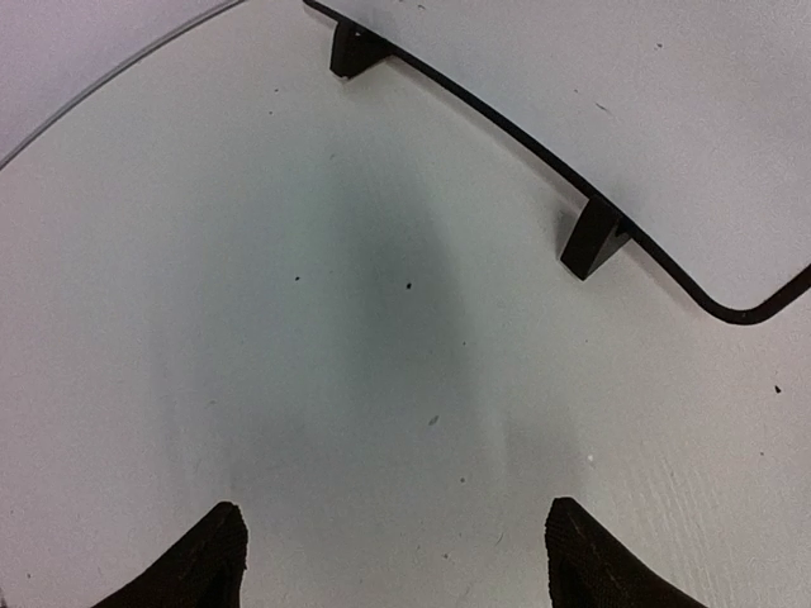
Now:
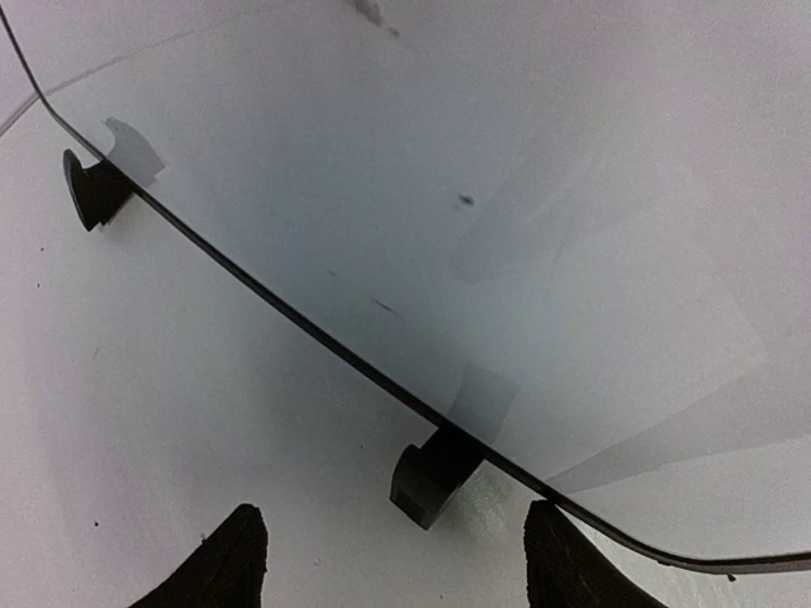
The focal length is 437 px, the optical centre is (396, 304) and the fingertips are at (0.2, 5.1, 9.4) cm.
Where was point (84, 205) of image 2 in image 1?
[336, 61]
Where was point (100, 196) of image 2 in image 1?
[352, 57]
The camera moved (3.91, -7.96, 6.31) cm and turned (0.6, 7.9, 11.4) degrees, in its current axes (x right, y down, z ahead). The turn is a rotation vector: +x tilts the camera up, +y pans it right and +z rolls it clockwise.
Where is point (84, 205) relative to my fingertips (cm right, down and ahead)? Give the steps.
Match in image 1: (336, 61)
Lens distortion: too large to triangulate
Depth ≈ 13.7 cm
Right of the camera ≈ -12.1 cm
Down from the camera ≈ -3.9 cm
Offset = (right, down, depth) − fingertips = (-12.1, -3.9, 13.7) − (0.2, 5.1, 9.4) = (-12.3, -9.0, 4.3) cm
Is that point where the fingertips would close? no
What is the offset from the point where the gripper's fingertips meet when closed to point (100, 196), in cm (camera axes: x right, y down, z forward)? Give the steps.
Match in image 1: (352, 57)
Lens distortion: too large to triangulate
Depth ≈ 14.1 cm
Right of the camera ≈ -11.6 cm
Down from the camera ≈ -4.2 cm
Offset = (right, down, depth) − fingertips = (-11.6, -4.2, 14.1) − (0.2, 5.1, 9.4) = (-11.8, -9.3, 4.7) cm
Is that point where the fingertips would close? no
